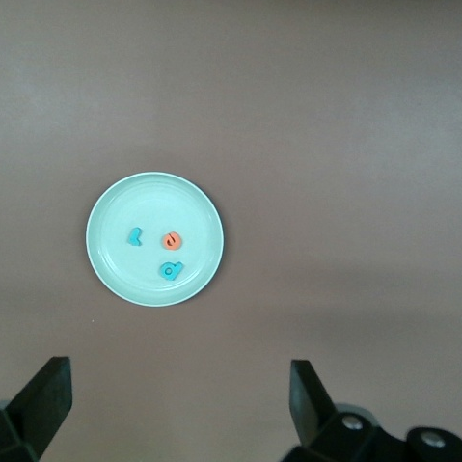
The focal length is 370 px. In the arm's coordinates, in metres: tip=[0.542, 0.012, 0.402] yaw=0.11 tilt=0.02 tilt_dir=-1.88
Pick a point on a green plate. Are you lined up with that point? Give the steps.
Green plate: pixel (145, 206)
Going straight down, the gripper lands at: (201, 236)
Error right in the image ≈ -0.083 m
Error up in the image ≈ 0.044 m
Image right, in the arm's axes = (cos(yaw), sin(yaw)) = (cos(0.11), sin(0.11)) = (0.994, 0.110)
Image up, in the arm's axes = (-sin(yaw), cos(yaw)) = (-0.110, 0.994)
Move = error right × image right + error up × image up = -0.083 × (0.994, 0.110) + 0.044 × (-0.110, 0.994) = (-0.087, 0.035) m
Target = tip + move = (0.542, 0.012) + (-0.087, 0.035) = (0.455, 0.047) m
Distance to move = √((-0.087)² + 0.035²) = 0.094 m
Lined up (within 0.02 m)? 0.094 ≥ 0.02, so no
